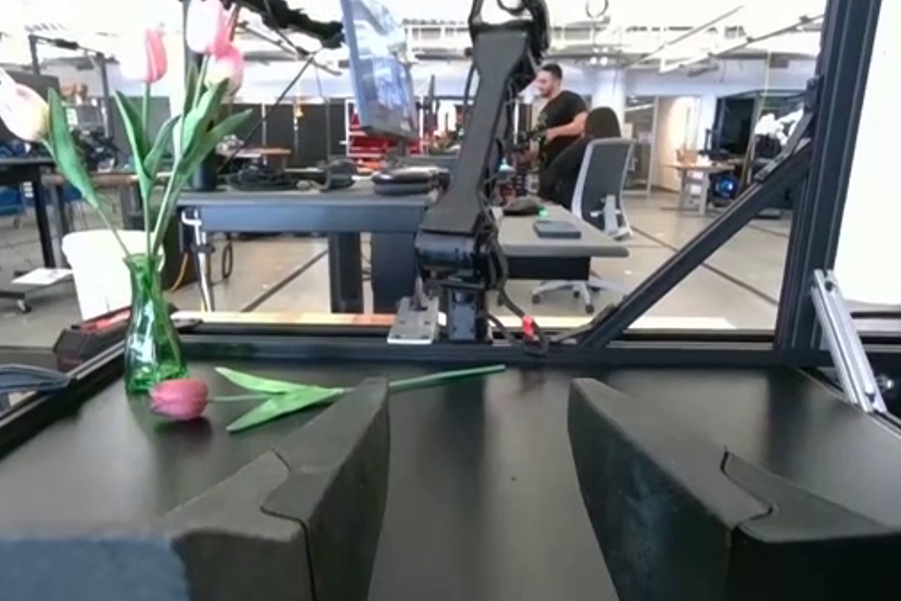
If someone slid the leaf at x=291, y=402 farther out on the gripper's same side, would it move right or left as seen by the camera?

left

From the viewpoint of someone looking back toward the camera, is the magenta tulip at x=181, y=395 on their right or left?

right

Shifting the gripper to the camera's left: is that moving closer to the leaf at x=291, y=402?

yes

